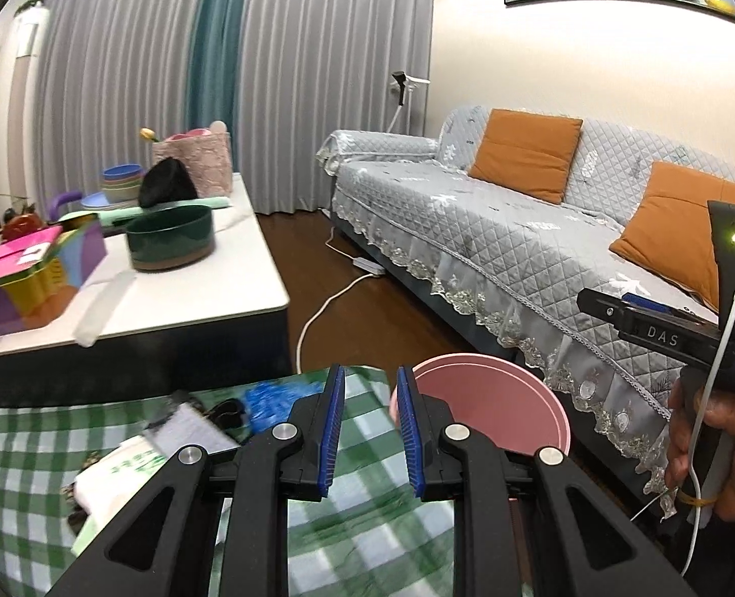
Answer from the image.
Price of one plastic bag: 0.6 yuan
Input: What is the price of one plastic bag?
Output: One plastic bag costs 0.6 yuan.
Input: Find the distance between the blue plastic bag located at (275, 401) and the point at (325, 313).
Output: 0.779 meters
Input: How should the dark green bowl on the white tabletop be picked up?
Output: Grip its rim or sides firmly and keep it level.
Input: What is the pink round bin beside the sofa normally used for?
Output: It is normally used for holding rubbish or other loose items.
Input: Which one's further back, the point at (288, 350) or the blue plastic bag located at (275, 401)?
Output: The point at (288, 350)
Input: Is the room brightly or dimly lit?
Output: Brightly lit.
